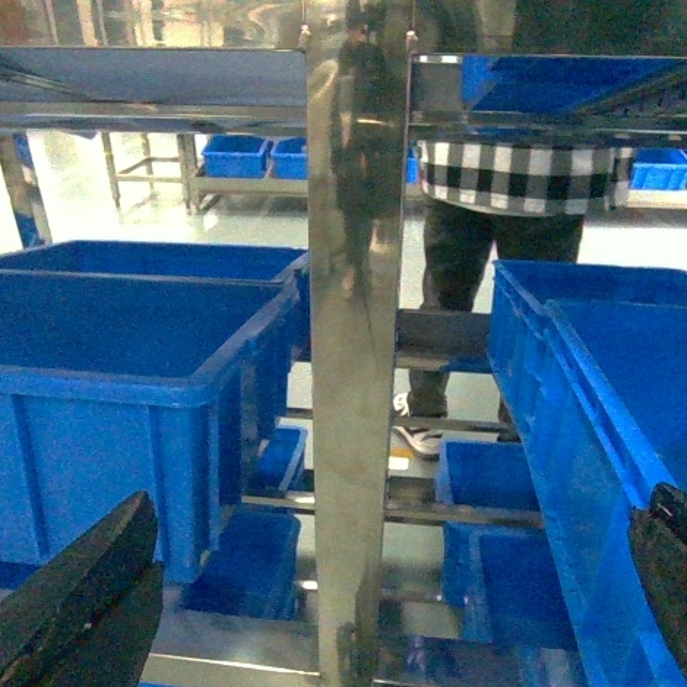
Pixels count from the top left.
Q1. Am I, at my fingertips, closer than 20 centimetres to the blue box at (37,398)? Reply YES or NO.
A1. NO

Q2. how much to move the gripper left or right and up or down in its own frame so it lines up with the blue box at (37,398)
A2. left 22.1 centimetres; down 15.3 centimetres

